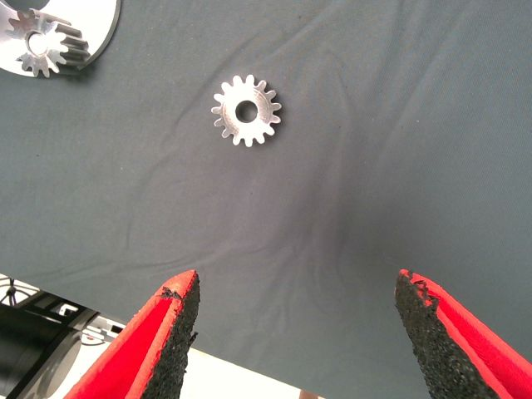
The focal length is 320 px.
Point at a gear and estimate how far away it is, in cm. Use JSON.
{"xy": [241, 93], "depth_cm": 23.8}
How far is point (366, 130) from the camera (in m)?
0.25
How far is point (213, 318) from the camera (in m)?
0.32
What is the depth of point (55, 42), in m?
0.22
